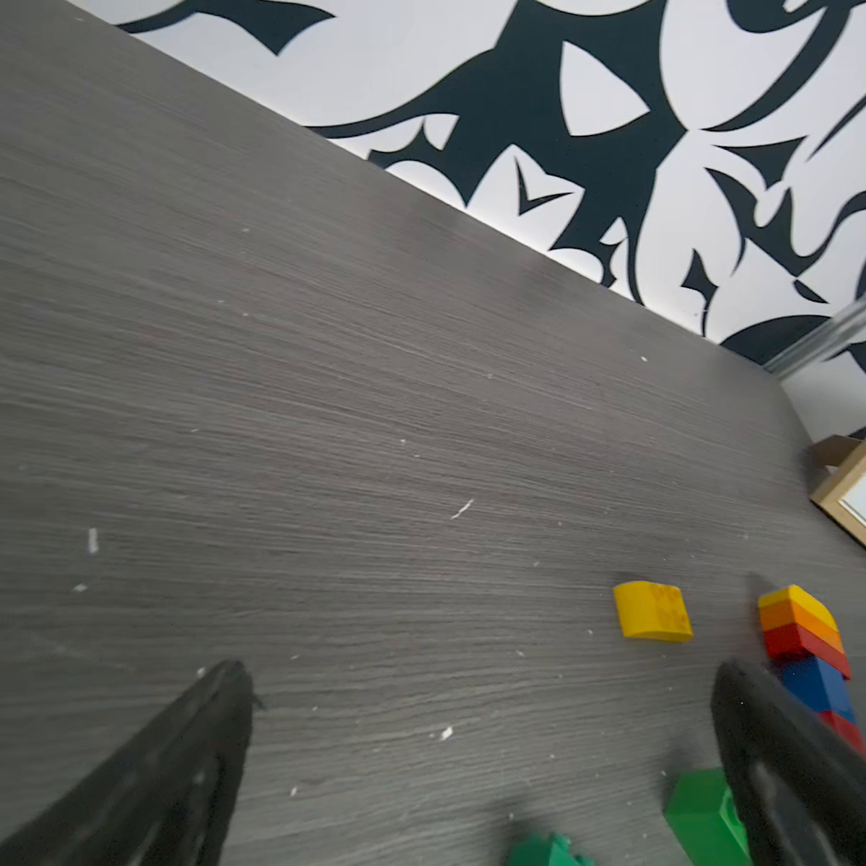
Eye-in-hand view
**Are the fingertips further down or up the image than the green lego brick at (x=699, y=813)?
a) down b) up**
b

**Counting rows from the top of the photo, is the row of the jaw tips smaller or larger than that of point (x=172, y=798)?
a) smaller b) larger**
a

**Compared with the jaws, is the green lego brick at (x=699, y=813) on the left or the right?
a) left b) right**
b

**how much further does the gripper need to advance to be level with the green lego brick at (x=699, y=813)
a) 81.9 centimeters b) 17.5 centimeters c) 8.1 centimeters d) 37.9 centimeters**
c

